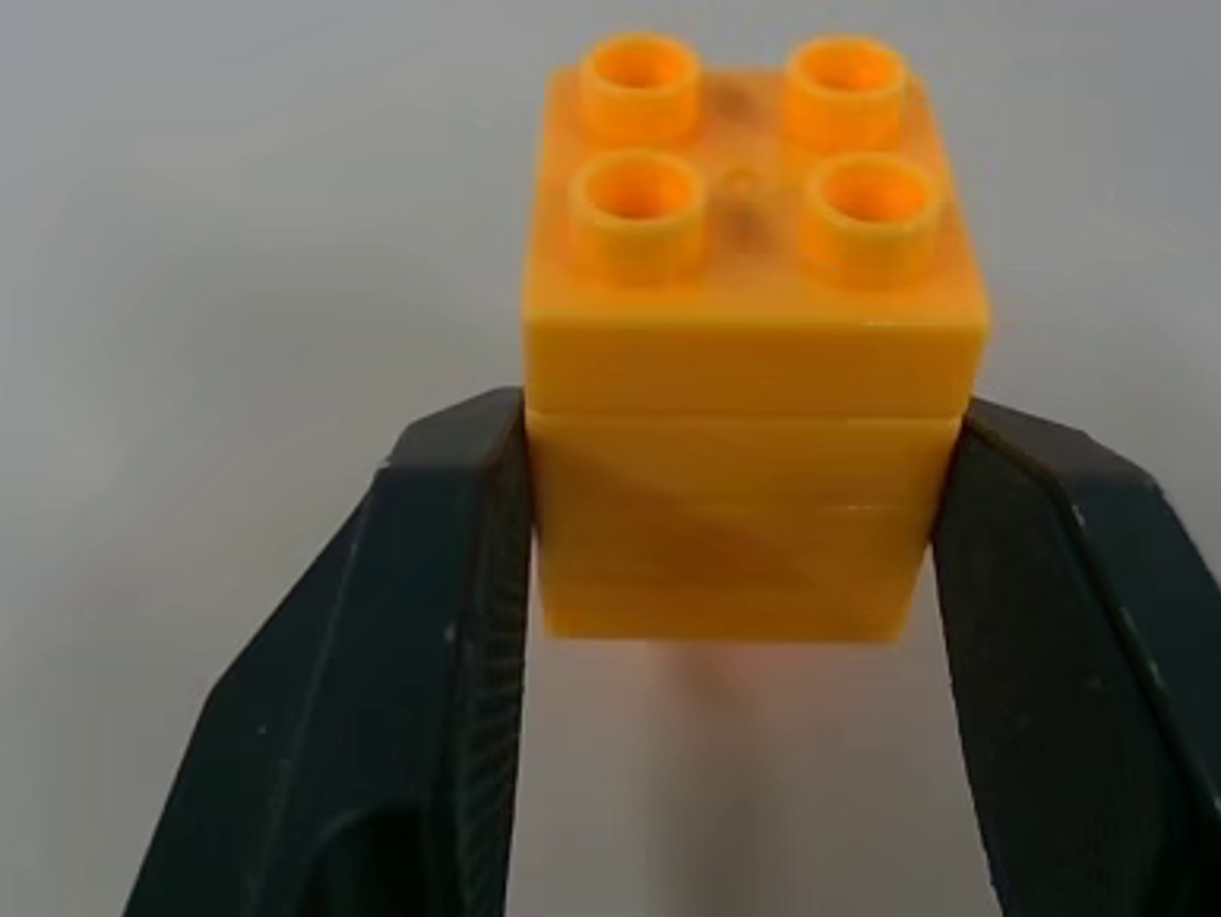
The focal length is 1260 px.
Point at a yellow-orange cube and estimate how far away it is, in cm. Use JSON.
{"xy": [754, 336], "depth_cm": 8.4}
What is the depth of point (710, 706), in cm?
9.9
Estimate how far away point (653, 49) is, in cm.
9.8
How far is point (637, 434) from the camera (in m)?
0.090
